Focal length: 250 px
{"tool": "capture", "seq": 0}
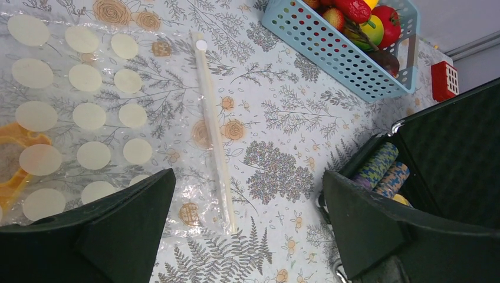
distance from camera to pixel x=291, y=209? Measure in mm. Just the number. 376
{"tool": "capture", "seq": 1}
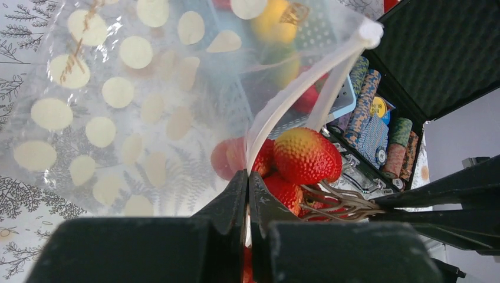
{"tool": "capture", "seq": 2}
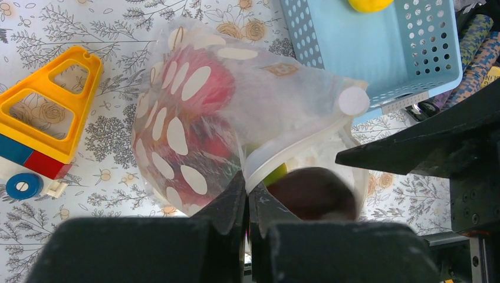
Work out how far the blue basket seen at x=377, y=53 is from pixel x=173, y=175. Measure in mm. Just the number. 380
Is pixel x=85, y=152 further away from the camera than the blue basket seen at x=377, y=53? No.
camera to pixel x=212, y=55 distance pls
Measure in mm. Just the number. 189
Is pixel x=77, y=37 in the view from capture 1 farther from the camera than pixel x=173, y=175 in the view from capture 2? Yes.
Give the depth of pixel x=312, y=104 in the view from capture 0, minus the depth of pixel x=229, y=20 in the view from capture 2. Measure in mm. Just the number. 87
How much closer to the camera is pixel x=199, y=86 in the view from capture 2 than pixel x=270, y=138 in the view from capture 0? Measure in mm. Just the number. 199
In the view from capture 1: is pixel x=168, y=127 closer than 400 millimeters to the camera Yes.
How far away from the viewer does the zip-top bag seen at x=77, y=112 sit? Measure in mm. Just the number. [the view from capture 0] 261
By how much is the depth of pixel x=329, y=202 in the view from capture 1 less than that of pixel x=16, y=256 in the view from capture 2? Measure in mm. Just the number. 128
